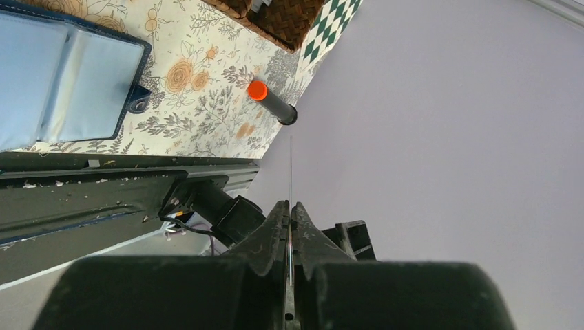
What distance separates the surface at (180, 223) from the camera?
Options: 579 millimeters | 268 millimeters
579 millimeters
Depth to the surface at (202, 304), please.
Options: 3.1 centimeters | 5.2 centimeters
3.1 centimeters
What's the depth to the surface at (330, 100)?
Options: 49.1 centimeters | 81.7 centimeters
81.7 centimeters
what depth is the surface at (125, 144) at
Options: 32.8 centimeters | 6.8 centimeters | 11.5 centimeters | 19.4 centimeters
32.8 centimeters
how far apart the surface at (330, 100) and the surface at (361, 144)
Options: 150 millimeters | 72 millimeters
150 millimeters
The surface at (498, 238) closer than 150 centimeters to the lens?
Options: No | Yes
Yes
